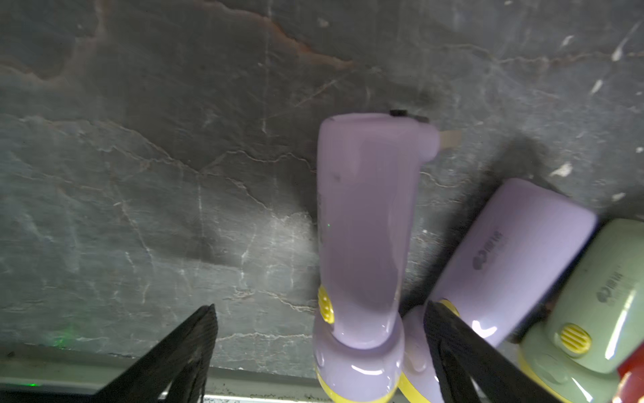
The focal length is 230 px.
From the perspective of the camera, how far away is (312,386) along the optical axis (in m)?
0.170

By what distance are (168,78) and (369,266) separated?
9.6cm

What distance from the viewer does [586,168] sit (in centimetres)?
12.3

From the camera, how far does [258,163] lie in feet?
0.315

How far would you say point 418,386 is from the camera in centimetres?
12.3

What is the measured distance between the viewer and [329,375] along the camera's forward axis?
0.345 ft

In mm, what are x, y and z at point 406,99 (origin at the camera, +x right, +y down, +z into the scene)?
(35, -36, 94)

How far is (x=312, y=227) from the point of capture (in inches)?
4.47

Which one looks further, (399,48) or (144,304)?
(144,304)

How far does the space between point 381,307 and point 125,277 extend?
0.122m

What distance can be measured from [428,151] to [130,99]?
0.105 metres

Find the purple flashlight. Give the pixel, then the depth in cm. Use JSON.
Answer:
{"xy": [363, 226], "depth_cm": 7.9}

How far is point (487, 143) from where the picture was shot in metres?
0.108

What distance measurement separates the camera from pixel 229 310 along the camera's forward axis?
129 millimetres

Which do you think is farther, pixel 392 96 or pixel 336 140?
pixel 392 96

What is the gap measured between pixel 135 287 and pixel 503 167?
196 millimetres

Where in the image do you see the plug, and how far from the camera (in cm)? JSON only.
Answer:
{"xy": [449, 137], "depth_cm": 10.4}

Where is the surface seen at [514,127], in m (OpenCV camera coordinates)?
(0.092, -0.029, 0.107)

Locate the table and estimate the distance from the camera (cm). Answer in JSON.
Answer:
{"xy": [139, 174], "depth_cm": 9.1}

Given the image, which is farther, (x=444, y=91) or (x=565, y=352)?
(x=565, y=352)
